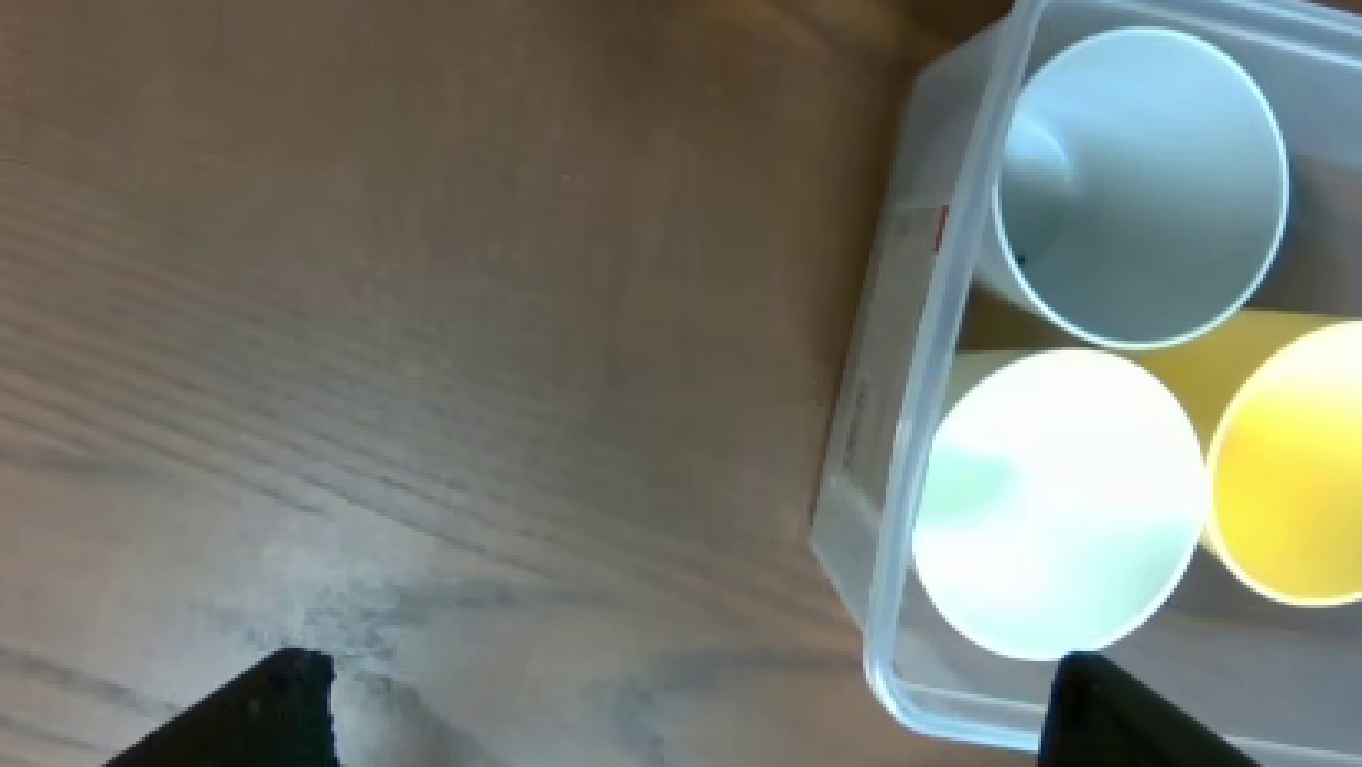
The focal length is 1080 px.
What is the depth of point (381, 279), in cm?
32.0
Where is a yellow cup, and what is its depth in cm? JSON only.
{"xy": [1330, 398], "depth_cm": 28.1}
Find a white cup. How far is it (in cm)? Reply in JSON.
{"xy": [1066, 490], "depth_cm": 26.6}
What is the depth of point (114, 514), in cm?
31.5
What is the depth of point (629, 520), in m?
0.34
